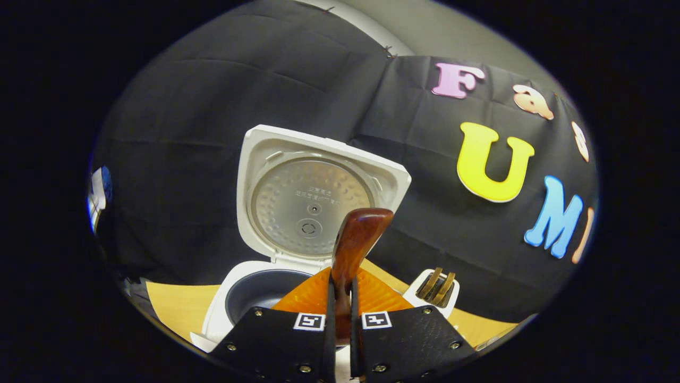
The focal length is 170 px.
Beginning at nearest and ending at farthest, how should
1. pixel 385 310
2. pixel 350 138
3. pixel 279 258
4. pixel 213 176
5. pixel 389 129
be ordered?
1. pixel 385 310
2. pixel 279 258
3. pixel 213 176
4. pixel 389 129
5. pixel 350 138

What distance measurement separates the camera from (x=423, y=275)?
1.139 ft

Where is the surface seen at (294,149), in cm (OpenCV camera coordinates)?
(-6.1, -6.6, 20.8)

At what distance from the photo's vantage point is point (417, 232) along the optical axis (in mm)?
651

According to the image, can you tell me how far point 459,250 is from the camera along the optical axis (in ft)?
1.740

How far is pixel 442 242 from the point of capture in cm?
58.5

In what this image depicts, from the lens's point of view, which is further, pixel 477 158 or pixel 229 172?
pixel 229 172

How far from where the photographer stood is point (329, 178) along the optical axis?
9.34 inches

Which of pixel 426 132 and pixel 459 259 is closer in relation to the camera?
pixel 459 259

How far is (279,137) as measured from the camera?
191 mm

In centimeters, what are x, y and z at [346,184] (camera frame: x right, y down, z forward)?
(0.7, -1.6, 24.5)

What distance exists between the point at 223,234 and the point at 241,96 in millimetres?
783

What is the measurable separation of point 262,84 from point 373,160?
79.2 cm

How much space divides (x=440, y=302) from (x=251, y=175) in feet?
1.418

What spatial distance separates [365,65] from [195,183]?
1232 millimetres

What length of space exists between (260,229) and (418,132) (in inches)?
29.32

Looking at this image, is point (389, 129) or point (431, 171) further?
point (389, 129)

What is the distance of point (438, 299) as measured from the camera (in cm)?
24.3

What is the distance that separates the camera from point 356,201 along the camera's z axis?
0.259 m

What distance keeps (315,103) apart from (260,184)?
2.553 ft

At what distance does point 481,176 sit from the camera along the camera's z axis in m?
0.499

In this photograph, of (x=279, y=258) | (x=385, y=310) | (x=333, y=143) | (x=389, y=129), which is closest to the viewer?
(x=385, y=310)

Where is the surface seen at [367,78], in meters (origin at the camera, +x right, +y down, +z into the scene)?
(0.166, -0.840, 0.847)
